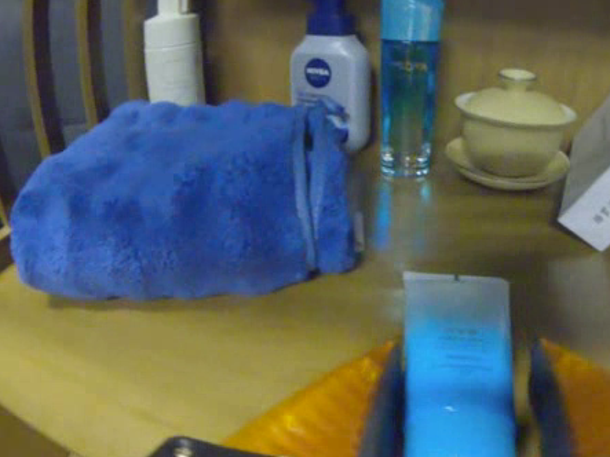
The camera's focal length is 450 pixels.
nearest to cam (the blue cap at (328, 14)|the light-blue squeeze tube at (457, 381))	the light-blue squeeze tube
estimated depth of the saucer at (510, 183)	252 millimetres
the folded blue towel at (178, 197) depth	182 millimetres
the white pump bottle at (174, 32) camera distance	296 millimetres
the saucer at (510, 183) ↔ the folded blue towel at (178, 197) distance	191 millimetres
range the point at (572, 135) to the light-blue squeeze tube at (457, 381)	285 millimetres
